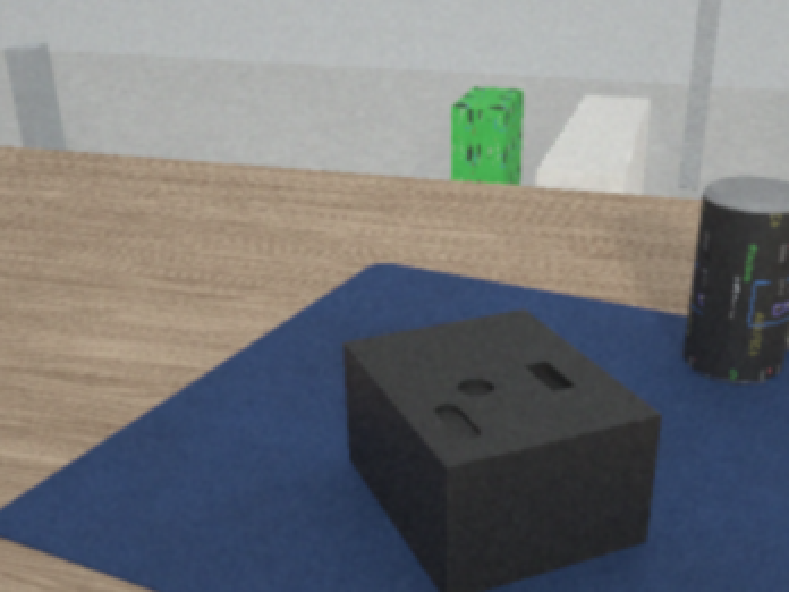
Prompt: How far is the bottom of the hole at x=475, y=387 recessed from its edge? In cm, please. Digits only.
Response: 0.4

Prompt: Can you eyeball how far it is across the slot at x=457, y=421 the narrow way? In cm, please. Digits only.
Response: 1.2

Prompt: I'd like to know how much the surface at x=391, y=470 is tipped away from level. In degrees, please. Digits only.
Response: 90

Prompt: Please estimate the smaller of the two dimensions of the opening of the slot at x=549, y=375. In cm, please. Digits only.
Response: 1.3

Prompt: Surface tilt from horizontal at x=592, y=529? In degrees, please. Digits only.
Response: 90

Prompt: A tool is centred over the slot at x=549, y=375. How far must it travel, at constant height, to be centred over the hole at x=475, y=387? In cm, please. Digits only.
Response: 3.9

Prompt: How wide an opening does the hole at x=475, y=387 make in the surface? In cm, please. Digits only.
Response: 1.8

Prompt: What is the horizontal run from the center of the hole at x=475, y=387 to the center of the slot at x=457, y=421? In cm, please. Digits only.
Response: 3.4

